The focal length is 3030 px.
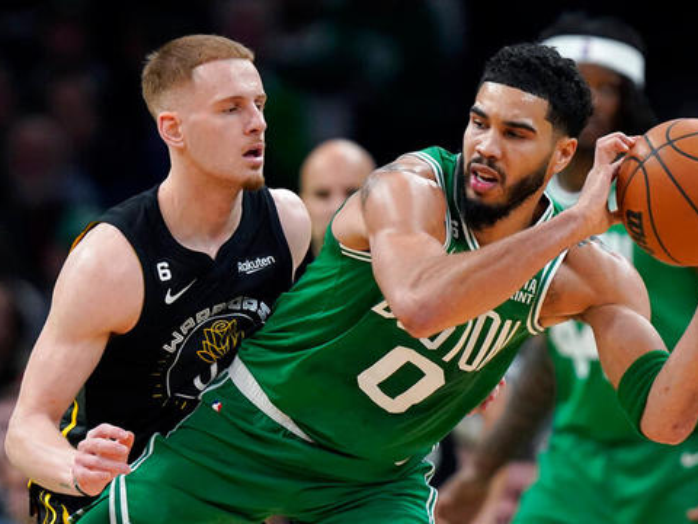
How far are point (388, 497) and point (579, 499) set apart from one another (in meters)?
2.18

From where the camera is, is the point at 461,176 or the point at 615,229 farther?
the point at 615,229

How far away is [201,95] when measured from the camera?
9930 millimetres

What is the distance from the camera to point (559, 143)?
9.26m

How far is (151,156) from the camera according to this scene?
862 inches

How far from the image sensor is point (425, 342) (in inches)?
368

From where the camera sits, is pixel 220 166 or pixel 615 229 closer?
pixel 220 166

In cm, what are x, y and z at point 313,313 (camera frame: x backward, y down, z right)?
(-970, 17, -11)

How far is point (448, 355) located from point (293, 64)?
44.3 ft

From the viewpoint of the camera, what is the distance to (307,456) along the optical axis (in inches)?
375

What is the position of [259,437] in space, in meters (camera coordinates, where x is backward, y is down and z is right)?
(-9.64, 0.56, -0.28)

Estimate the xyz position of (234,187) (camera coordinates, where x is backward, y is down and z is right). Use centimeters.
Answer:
(-991, -24, -37)

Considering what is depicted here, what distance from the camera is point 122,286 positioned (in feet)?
30.6

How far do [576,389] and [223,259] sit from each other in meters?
2.53

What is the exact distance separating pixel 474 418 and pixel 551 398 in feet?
12.6

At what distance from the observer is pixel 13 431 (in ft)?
30.1

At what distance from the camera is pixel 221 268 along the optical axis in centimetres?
982

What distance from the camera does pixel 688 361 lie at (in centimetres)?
920

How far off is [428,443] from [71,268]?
1336mm

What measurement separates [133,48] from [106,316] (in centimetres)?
1388
